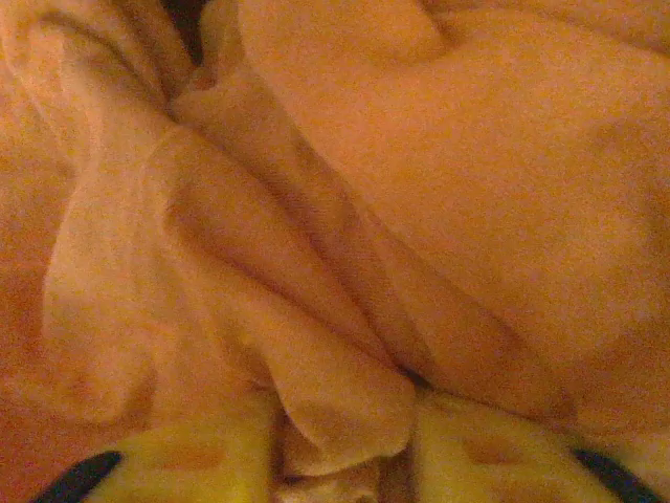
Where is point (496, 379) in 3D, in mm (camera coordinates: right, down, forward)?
(30, 23, 75)

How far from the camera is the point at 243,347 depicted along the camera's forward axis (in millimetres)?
77

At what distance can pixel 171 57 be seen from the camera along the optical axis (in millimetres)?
104

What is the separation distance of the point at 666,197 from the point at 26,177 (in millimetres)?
147

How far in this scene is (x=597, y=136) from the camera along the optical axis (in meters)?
0.07

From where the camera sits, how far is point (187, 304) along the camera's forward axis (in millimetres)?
83

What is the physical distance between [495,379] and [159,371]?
71mm

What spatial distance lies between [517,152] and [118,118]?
0.275ft

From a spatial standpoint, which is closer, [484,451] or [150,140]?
[484,451]

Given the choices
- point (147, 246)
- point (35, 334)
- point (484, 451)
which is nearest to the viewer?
point (484, 451)

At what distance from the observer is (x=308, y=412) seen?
0.07m

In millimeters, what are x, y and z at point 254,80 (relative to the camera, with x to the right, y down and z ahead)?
(-17, -37, 87)

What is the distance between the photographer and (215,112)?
90mm

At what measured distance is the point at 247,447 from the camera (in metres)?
0.07

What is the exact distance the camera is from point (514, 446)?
0.212ft

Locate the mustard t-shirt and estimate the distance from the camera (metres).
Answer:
[345,398], 0.069 metres

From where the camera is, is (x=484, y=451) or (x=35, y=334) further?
(x=35, y=334)

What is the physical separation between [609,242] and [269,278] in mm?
57
